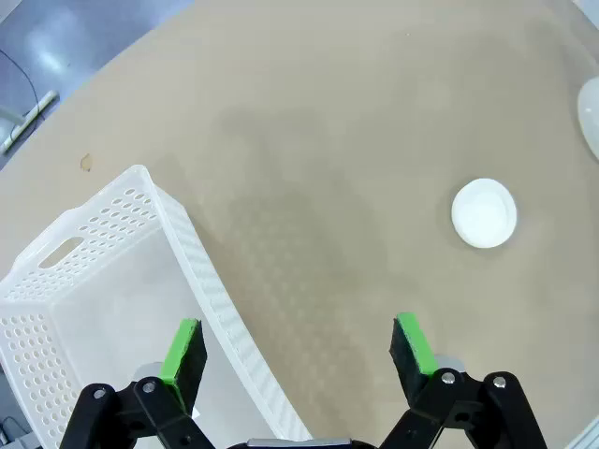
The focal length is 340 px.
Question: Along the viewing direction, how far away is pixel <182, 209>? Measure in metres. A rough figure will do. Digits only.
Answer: 0.26

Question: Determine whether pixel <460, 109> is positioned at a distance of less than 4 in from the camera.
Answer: No.

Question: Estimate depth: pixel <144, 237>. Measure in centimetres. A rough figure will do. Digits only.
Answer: 27

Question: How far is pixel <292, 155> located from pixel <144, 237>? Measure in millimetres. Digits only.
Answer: 140

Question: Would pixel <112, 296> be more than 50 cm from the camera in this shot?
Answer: No.

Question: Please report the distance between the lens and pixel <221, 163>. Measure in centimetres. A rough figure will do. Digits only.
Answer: 27

